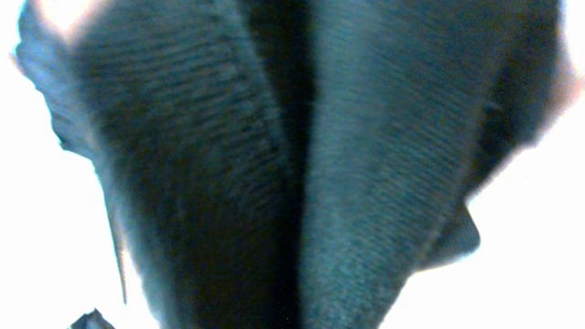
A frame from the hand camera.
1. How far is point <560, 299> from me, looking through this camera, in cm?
Along the camera's viewing axis, point <560, 299> is 11.5 centimetres out.
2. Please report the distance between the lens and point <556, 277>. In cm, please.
The camera sees point <556, 277> at a depth of 11.4 centimetres.
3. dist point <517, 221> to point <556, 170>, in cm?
The distance of point <517, 221> from point <556, 170> is about 2.3 centimetres.
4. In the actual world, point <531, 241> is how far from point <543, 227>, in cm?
The actual distance between point <531, 241> and point <543, 227> is close to 0.7 centimetres.
